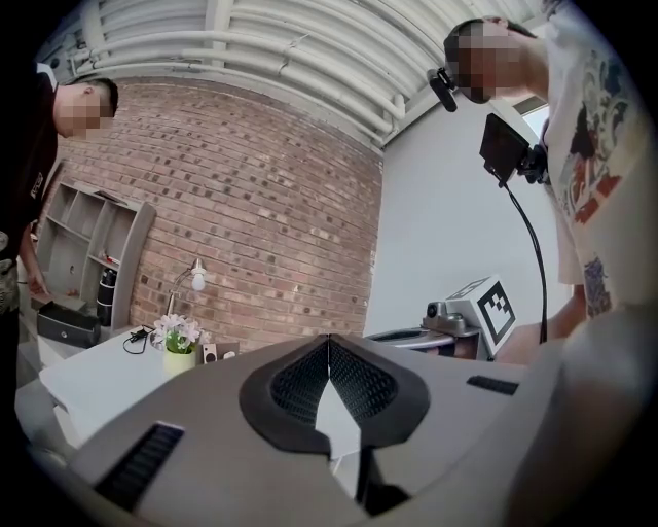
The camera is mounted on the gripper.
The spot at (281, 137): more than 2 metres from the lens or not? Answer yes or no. No.
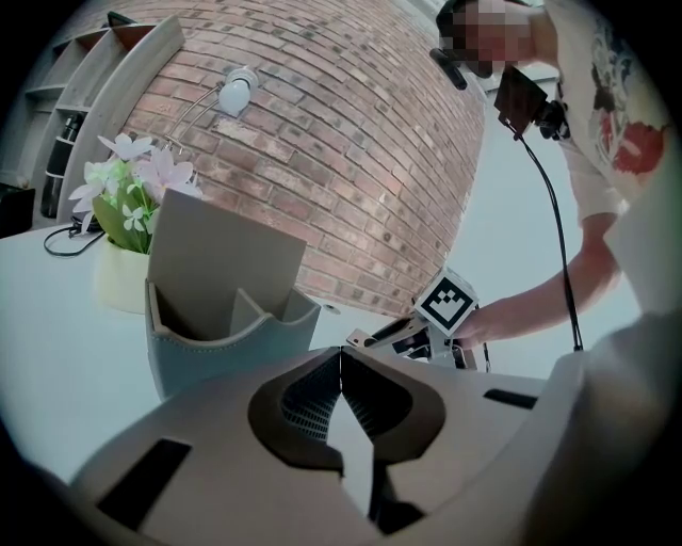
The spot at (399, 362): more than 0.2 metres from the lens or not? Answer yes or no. No.
